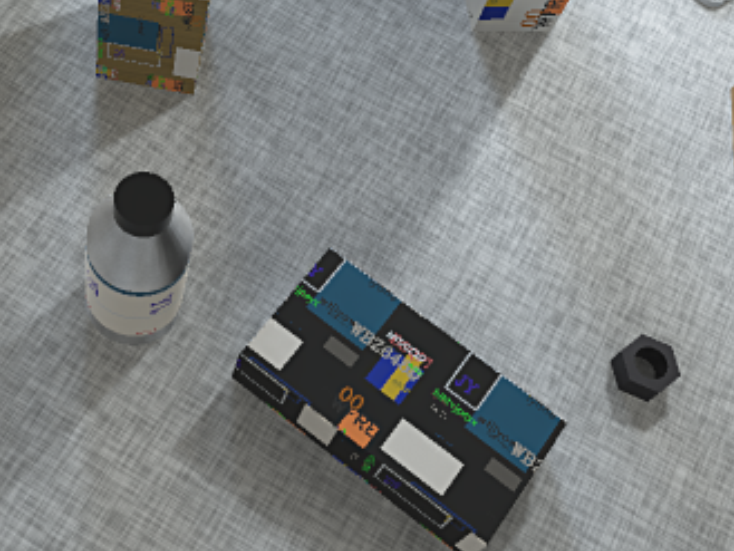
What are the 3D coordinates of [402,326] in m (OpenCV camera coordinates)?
(0.019, 0.029, 0.669)

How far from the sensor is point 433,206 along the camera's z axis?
2.468ft

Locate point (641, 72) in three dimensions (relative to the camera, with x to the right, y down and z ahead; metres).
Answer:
(0.187, -0.140, 0.834)

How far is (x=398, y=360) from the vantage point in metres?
0.660

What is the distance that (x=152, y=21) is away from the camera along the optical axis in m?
0.683

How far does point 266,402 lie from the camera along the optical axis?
0.669 m

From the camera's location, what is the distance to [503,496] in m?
0.640

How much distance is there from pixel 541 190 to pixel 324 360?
0.685 ft

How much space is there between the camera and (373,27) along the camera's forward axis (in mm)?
802

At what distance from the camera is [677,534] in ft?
2.280

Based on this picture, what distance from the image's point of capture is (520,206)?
0.766 meters

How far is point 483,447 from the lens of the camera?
0.650 metres

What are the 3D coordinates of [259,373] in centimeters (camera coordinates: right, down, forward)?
(-5.9, 5.3, 64.4)
